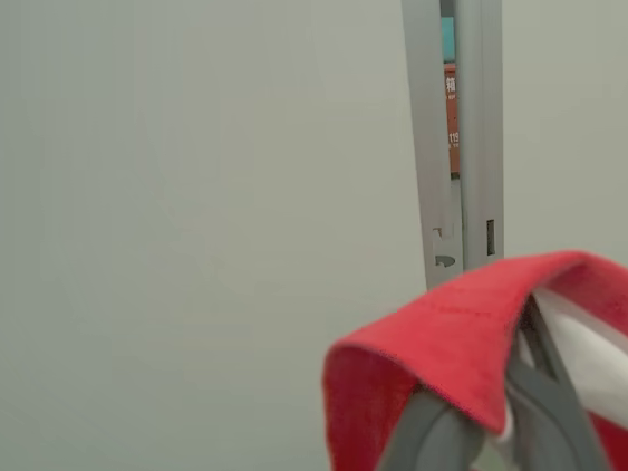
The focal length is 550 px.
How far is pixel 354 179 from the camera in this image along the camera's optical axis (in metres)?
0.447

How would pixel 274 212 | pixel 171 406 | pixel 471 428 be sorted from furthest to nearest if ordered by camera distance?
1. pixel 171 406
2. pixel 274 212
3. pixel 471 428

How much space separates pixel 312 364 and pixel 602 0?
0.402 metres

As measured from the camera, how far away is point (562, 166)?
46.9 centimetres

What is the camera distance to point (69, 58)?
0.400m

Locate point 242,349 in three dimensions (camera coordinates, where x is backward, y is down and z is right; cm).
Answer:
(-47.5, 9.4, -5.6)

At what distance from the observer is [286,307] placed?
0.470 meters

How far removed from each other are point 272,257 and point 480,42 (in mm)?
238

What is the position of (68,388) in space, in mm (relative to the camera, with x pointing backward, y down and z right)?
(-465, 117, -180)

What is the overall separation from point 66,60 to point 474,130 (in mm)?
289

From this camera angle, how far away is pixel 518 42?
43.1cm

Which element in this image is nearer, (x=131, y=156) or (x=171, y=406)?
(x=131, y=156)

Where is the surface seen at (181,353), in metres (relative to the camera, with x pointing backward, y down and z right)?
(-0.468, 0.094, -0.101)

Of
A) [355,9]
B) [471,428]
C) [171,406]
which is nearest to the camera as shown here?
[471,428]

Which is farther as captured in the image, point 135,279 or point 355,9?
point 135,279

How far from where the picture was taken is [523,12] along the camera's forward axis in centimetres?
42.4

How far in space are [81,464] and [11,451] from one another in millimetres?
49

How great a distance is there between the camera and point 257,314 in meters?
0.468

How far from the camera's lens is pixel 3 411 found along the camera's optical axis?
1.516ft

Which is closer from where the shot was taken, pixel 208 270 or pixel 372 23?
pixel 372 23

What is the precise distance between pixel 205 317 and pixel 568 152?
1.121 ft

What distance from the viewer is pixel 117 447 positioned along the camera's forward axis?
1.588ft

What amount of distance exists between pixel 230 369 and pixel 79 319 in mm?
114
